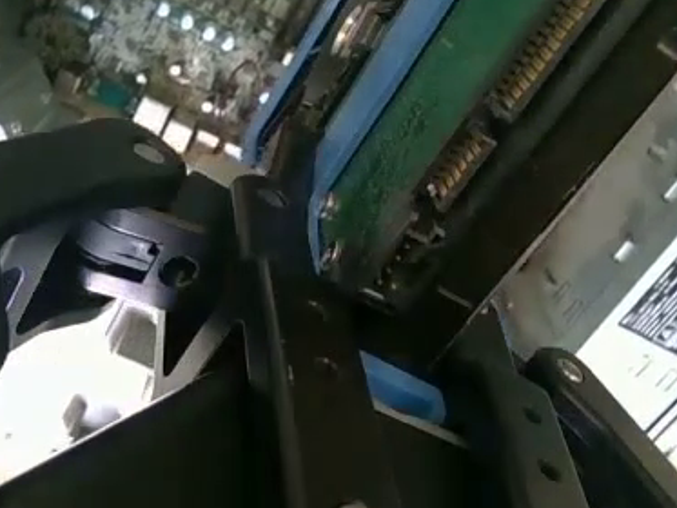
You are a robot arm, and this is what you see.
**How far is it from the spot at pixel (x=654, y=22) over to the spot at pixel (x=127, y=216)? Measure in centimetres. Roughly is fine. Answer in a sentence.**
The segment joining the spot at pixel (x=654, y=22) and the spot at pixel (x=127, y=216) has a length of 8 centimetres.

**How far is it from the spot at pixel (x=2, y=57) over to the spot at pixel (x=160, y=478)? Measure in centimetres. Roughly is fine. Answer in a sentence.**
The segment joining the spot at pixel (x=2, y=57) and the spot at pixel (x=160, y=478) has a length of 35 centimetres.

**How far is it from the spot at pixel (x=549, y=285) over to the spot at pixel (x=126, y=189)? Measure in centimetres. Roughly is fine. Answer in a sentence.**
The segment joining the spot at pixel (x=549, y=285) and the spot at pixel (x=126, y=189) has a length of 35 centimetres.

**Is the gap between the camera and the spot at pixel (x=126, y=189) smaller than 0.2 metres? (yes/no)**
yes

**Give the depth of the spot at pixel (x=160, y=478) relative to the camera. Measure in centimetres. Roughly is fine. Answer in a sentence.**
The camera is separated from the spot at pixel (x=160, y=478) by 7 centimetres.

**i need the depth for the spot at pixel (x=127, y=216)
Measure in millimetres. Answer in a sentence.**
The estimated depth of the spot at pixel (x=127, y=216) from the camera is 104 millimetres.

